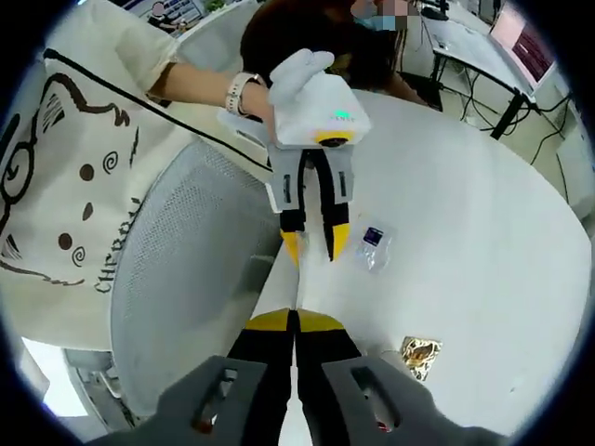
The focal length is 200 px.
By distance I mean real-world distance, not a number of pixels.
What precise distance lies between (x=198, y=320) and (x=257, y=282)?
0.397 feet

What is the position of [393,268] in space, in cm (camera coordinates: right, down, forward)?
(13.0, 5.9, 23.0)

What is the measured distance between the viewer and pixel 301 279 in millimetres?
258

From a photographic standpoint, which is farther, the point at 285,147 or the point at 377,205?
the point at 377,205

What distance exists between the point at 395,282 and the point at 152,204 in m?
0.30

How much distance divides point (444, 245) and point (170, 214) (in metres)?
0.35

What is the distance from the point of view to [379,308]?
221 mm

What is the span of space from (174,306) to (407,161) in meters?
0.41

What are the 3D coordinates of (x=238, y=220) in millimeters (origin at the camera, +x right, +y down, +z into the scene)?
(-73, -4, 246)

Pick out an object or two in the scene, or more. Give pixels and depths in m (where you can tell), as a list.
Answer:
- mesh chair [195, 269]
- sachet [374, 245]: 0.245 m

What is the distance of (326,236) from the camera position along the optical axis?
228 mm

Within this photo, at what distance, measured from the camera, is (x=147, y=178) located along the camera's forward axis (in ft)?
0.56

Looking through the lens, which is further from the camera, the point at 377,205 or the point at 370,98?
the point at 370,98

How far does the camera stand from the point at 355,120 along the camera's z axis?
117 mm

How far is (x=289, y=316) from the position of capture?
0.10 metres

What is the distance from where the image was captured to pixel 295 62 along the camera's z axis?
9.6cm

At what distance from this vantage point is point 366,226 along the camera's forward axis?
255mm

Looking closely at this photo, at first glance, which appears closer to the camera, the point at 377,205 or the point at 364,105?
the point at 377,205
